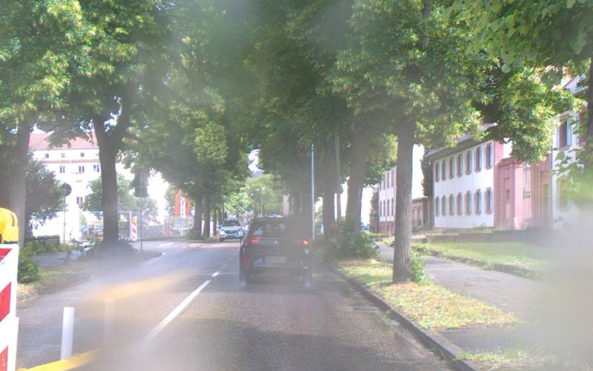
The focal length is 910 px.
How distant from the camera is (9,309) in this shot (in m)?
7.39

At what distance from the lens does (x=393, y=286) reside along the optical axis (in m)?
18.2

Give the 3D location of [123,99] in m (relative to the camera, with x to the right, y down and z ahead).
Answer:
(-6.02, -2.84, 31.87)

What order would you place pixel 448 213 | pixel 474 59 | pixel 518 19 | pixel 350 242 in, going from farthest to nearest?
pixel 448 213, pixel 350 242, pixel 474 59, pixel 518 19

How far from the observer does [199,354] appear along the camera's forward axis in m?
9.90

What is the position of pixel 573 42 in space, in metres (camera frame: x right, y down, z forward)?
(2.48, -1.22, 8.22)

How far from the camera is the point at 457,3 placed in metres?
9.35

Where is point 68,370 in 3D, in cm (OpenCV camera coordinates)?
(-230, 177, 914)

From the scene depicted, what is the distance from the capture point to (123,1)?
1987cm

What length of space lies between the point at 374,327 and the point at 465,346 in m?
2.83

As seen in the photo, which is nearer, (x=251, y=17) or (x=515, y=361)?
(x=515, y=361)

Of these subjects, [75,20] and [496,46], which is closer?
[496,46]

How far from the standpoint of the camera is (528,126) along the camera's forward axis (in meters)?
27.8

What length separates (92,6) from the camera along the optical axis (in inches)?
779

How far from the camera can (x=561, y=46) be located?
846 cm

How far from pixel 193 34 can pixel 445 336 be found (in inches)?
1046

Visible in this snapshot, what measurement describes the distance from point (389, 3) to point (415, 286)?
209 inches

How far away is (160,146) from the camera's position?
6695cm

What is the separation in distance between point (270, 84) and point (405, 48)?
19.9 m

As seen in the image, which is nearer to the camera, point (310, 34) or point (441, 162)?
point (310, 34)

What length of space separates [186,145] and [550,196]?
1132 inches

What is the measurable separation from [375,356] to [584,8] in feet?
13.6

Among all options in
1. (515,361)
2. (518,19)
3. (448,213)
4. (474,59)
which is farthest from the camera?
(448,213)
